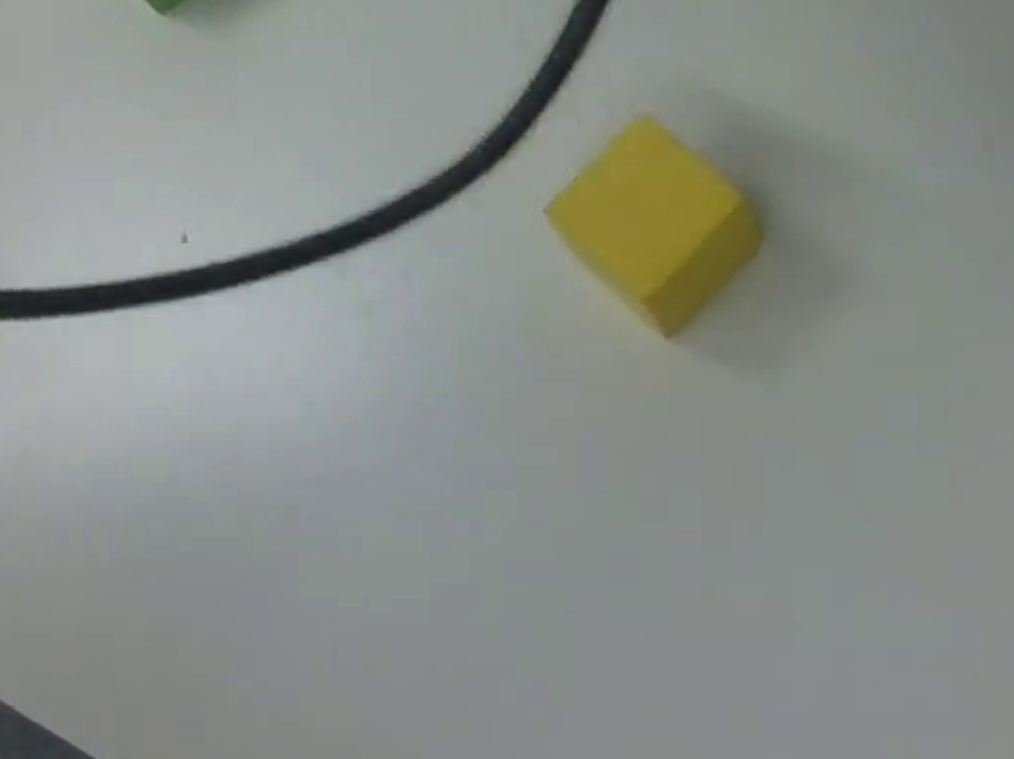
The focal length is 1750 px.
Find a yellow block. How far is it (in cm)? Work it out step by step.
Pixel: (655, 223)
Edge pixels: (593, 162), (723, 286)
Apparent size = √((723 - 593)² + (286 - 162)²) = 180 px
True size ≈ 4.4 cm
Distance = focal length · true size / apparent size = 1750 · 4.4 / 180 = 42.8 cm
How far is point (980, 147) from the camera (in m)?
0.441
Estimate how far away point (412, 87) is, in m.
0.474
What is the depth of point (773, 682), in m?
0.410
